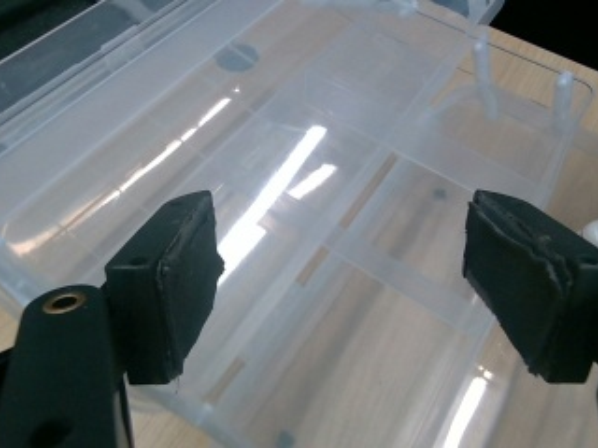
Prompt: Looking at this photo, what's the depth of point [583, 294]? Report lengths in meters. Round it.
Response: 0.07 m

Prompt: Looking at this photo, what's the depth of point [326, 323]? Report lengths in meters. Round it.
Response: 0.32 m

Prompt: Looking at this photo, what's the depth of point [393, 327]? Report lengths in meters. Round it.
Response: 0.32 m

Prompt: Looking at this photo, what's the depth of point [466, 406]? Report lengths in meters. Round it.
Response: 0.29 m

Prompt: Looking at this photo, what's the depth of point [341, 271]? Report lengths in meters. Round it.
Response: 0.34 m

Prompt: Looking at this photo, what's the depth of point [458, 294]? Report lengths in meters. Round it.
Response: 0.33 m

